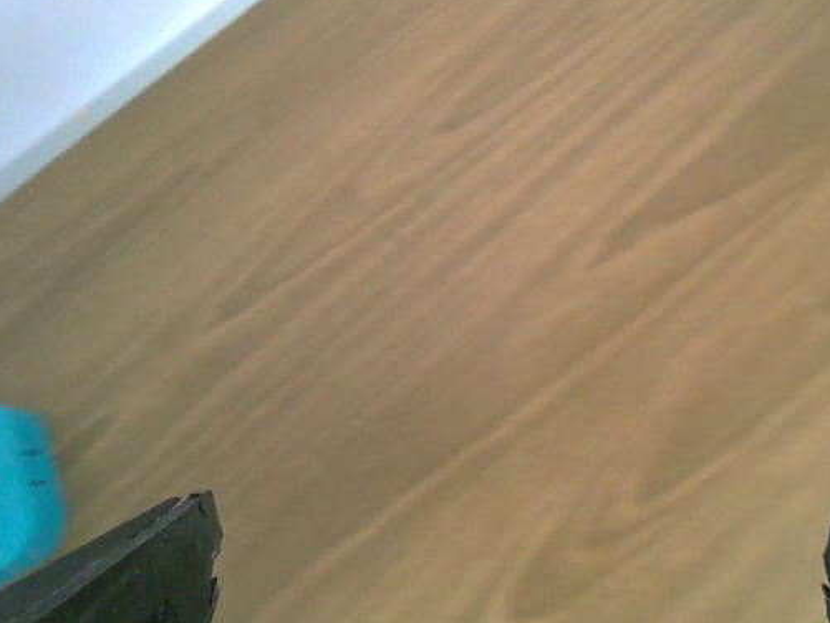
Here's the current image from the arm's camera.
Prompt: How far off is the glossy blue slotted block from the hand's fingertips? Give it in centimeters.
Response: 23.4cm.

